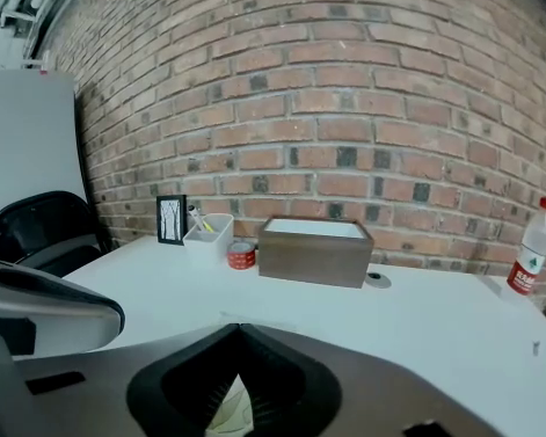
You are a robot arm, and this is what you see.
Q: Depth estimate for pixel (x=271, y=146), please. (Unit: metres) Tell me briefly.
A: Depth: 0.391 m.
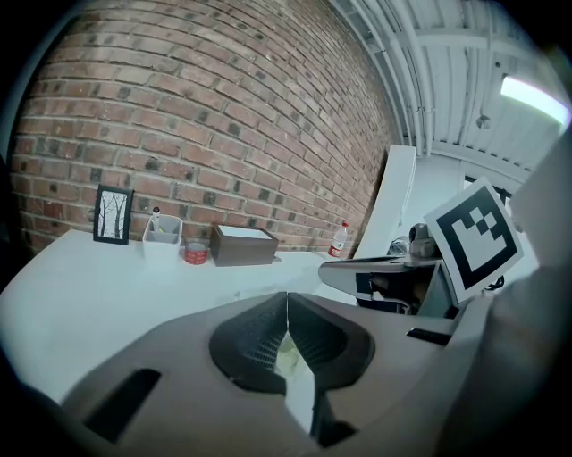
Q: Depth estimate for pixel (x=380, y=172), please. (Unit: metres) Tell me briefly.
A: Depth: 1.198 m.
